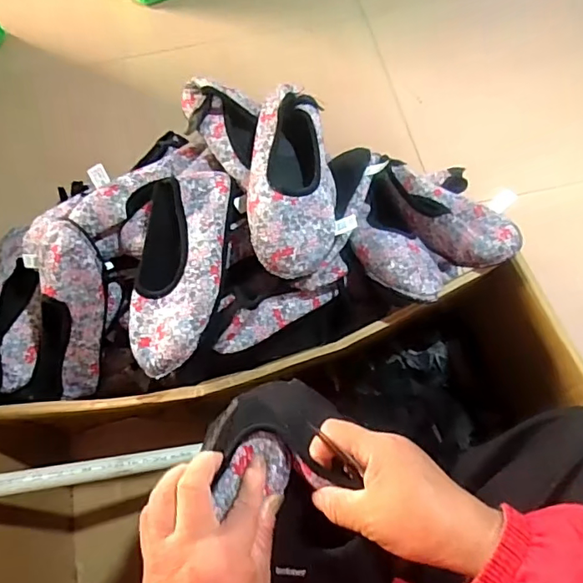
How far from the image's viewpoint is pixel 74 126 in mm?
1260

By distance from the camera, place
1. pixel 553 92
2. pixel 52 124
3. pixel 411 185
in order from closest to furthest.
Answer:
pixel 411 185 → pixel 52 124 → pixel 553 92

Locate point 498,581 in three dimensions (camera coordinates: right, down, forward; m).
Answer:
(0.121, 0.170, 0.309)

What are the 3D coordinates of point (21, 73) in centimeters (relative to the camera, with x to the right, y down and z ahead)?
(-65.1, -52.4, 127.1)

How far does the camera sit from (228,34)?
138.1 centimetres

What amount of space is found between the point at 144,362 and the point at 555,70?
1374 mm

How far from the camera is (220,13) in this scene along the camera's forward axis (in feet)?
4.673

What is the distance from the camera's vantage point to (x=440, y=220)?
2.206 feet

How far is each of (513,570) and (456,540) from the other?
0.034 metres

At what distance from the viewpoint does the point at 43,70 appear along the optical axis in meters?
1.288

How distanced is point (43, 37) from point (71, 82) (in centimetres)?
16.4

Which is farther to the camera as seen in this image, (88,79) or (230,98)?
(88,79)

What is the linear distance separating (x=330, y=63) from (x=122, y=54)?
1.727ft

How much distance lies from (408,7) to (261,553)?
1526 millimetres

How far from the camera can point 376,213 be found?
751 millimetres

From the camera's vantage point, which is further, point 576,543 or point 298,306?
point 298,306

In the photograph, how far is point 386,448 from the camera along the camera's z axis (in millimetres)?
351

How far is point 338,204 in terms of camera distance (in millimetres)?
687

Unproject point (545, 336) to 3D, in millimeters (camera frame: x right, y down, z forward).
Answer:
(307, 54, 637)

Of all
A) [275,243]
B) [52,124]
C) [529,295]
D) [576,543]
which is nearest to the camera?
[576,543]

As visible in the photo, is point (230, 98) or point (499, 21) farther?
point (499, 21)

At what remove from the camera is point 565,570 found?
29.0 cm

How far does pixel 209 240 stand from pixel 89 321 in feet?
0.641
